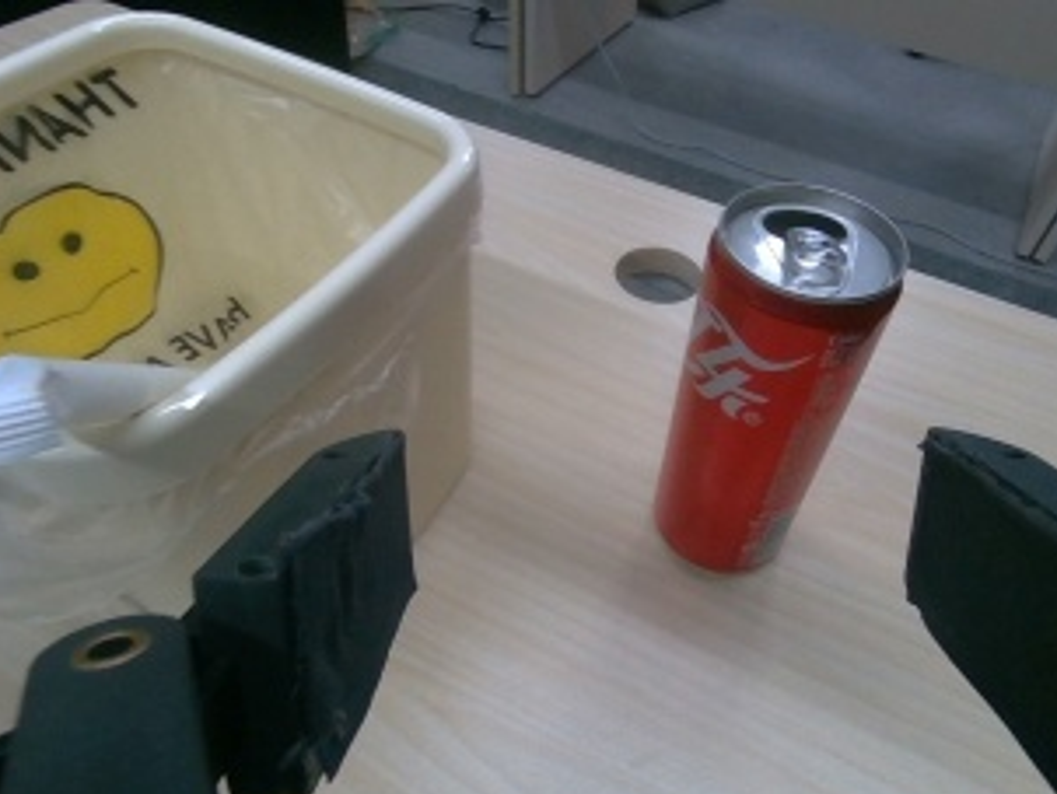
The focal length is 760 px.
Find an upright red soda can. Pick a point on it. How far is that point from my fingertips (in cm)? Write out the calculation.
Where the fingertips would meet: pixel (650, 478), depth ≈ 11.2 cm
Upright red soda can: pixel (768, 397), depth ≈ 22.7 cm
Forward = object depth - fingertip depth = 22.7 - 11.2 = 11.5 cm
Right of the fingertips ≈ 4.5 cm
Down from the fingertips ≈ -1.6 cm
Distance = √(forward² + right² + down²) = √(11.5² + 4.5² + (-1.6)²) = 12.5 cm
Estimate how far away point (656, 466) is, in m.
0.344
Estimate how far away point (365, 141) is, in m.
0.259
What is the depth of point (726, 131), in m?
1.778
